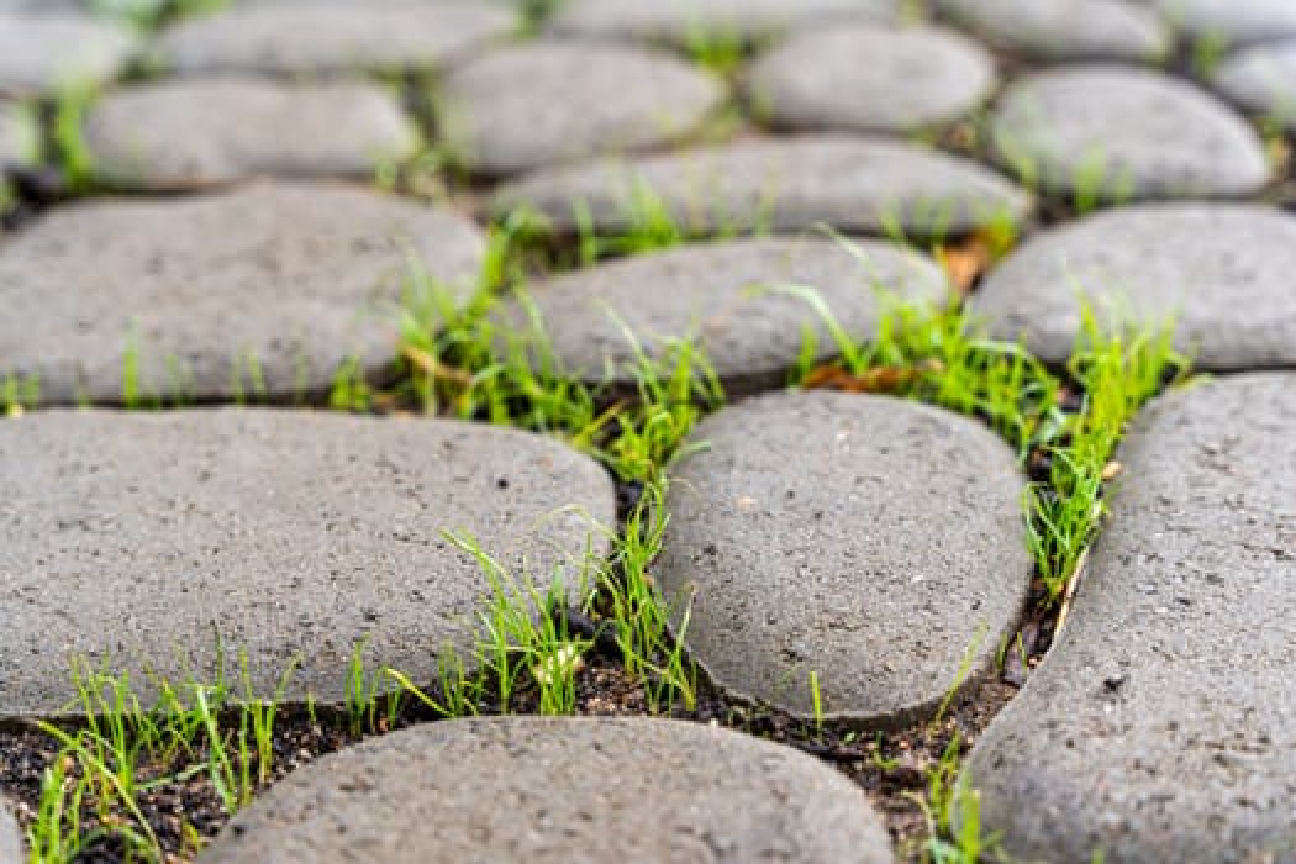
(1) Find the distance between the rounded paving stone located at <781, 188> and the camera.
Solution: Approximately 99.3 cm
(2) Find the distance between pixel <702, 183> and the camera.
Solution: Approximately 100.5 cm
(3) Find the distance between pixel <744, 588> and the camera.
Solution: Approximately 76.0 cm
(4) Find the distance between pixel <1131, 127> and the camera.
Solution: Approximately 104.8 cm
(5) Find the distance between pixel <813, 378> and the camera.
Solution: Approximately 87.1 cm
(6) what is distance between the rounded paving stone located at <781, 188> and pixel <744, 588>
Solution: Approximately 27.6 cm
